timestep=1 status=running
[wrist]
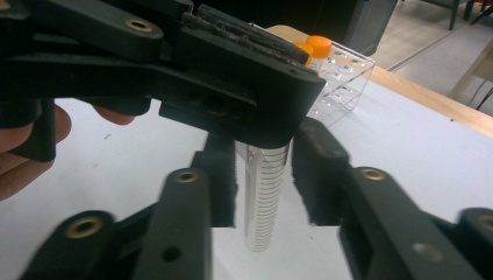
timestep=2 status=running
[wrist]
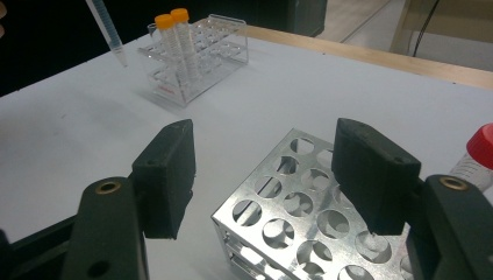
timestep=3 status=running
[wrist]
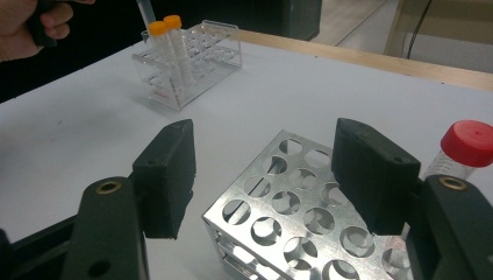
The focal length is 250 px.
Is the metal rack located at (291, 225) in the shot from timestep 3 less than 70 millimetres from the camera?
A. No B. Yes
A.
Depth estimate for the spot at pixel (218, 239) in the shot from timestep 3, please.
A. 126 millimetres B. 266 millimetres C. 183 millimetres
C.
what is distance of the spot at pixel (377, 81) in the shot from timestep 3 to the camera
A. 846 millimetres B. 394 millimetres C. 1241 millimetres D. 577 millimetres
B.
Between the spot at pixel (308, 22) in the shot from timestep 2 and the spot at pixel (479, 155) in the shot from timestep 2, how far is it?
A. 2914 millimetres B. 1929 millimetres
B.
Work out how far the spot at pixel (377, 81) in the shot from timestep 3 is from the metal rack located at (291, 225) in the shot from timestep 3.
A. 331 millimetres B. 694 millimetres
A.
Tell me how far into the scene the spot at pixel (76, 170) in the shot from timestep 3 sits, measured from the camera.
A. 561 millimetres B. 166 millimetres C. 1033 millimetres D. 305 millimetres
D.
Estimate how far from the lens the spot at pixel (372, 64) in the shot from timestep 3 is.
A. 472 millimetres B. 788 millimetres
A.
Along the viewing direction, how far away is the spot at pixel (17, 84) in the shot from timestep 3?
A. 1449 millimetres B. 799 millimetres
B.
